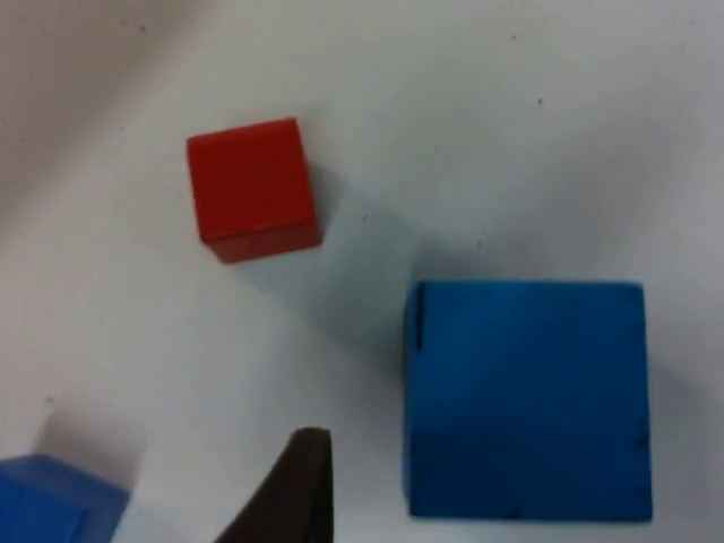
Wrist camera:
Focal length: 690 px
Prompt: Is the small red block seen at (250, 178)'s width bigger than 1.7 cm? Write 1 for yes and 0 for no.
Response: 1

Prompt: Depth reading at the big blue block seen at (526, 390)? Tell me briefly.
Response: 14.4 cm or so.

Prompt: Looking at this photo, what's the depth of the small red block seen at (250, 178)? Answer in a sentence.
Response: That's 17.3 cm.

